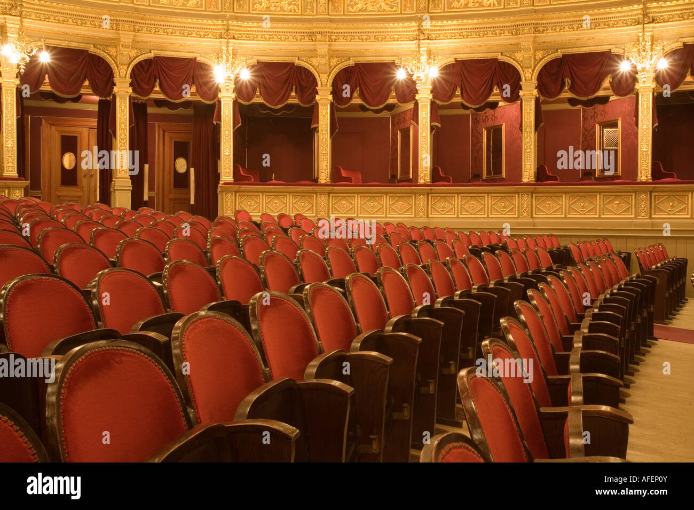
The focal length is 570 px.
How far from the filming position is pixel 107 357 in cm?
105

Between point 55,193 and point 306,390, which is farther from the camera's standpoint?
point 55,193

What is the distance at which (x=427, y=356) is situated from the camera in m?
2.29

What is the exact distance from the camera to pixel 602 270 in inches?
171

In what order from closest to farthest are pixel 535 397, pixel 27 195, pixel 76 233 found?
1. pixel 535 397
2. pixel 76 233
3. pixel 27 195

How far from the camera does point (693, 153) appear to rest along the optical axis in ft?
33.4

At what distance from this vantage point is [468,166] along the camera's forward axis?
37.4ft

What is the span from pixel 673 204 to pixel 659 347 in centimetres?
438

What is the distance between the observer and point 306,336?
1.81m

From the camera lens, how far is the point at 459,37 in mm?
8906

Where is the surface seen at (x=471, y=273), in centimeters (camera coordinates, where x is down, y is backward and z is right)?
(12, -376, 82)

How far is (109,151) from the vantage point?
10625 millimetres

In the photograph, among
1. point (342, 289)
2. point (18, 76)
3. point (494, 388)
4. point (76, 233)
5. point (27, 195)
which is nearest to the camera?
point (494, 388)

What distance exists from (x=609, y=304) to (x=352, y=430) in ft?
6.59

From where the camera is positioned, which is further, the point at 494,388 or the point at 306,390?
the point at 306,390

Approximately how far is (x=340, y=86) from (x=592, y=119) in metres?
4.88

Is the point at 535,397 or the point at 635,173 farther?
the point at 635,173

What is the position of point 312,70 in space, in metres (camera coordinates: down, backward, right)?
(-2.99, -9.23, -0.57)

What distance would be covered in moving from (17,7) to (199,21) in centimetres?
255

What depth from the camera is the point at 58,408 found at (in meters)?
0.92

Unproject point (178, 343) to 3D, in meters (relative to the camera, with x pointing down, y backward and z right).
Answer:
(0.20, -1.30, -0.38)

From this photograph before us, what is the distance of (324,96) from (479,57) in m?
2.53

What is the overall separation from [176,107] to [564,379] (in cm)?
1013
